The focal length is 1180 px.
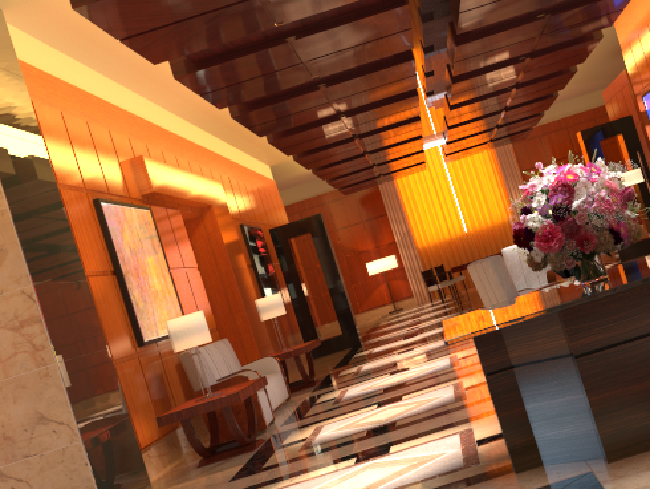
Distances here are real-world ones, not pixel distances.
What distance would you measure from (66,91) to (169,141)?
14.1 feet

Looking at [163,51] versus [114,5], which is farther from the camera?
[163,51]

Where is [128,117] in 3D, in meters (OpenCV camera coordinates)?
(-2.28, -1.48, 13.99)

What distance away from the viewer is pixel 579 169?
5.61 m

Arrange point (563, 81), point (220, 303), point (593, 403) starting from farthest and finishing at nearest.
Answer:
point (563, 81)
point (220, 303)
point (593, 403)

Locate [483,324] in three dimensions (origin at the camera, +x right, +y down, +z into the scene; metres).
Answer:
(0.71, 0.36, 5.24)

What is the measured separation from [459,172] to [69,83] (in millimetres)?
21572

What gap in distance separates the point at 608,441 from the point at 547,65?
12573mm

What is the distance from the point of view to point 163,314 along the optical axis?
12337 mm

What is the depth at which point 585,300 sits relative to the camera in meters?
4.97

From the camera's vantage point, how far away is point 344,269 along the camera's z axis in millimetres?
32957

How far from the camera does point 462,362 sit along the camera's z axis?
11.9m

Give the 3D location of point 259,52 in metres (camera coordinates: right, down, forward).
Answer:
(-0.57, -1.68, 10.44)

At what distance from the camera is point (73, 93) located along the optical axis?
11928 mm

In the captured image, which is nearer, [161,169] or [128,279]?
[128,279]

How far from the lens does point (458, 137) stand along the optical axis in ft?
77.9

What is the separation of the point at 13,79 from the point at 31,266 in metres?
1.88

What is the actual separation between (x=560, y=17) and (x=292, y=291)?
941cm

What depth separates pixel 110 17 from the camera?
8.05m

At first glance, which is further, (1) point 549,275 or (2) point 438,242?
(2) point 438,242

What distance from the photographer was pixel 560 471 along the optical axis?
5274 mm

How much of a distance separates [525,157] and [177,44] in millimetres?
24176

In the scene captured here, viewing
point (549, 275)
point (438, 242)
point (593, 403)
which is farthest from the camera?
point (438, 242)
